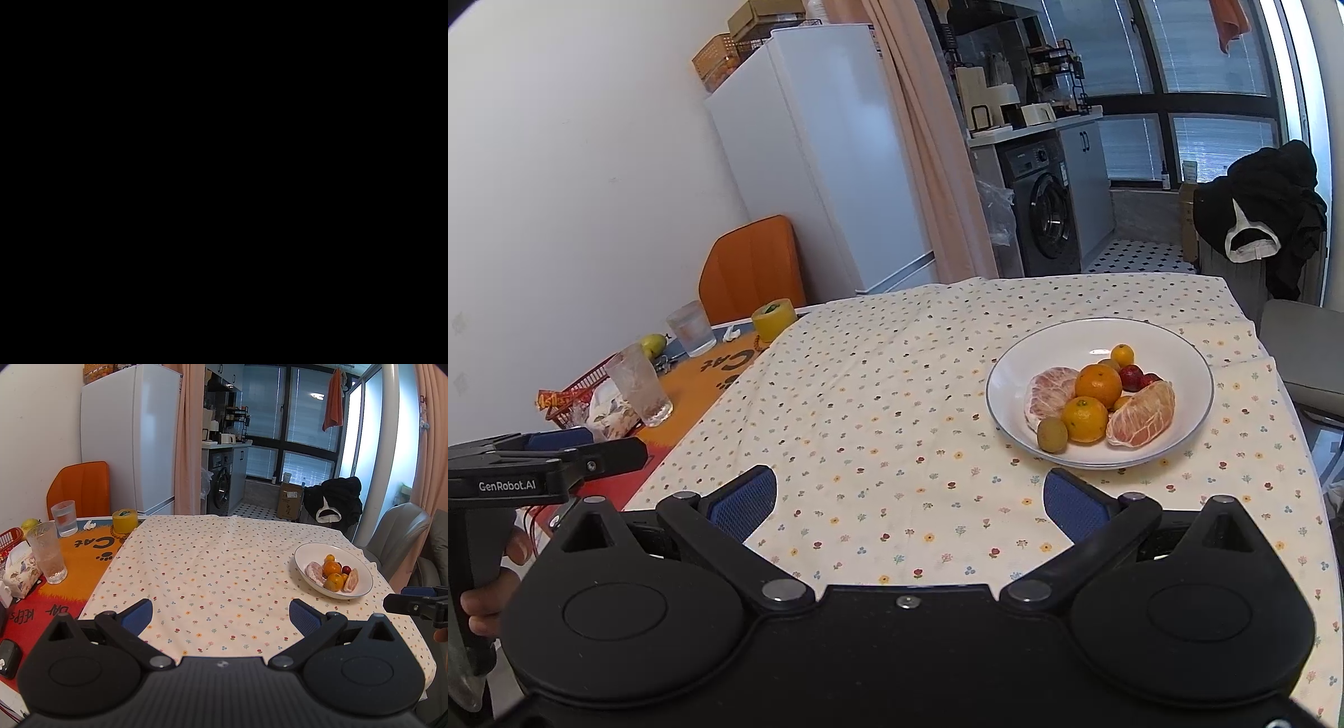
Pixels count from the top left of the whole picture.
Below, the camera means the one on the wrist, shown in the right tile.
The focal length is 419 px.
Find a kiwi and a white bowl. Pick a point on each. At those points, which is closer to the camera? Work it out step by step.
Kiwi: pixel (1053, 434), depth: about 30.6 cm
White bowl: pixel (1014, 364), depth: about 39.9 cm
Depths: 30.6 < 39.9
Closer: kiwi
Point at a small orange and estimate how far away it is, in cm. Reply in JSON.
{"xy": [1122, 354], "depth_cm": 36.8}
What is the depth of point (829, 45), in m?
0.949
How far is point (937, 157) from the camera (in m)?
1.248
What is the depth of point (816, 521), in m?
0.339
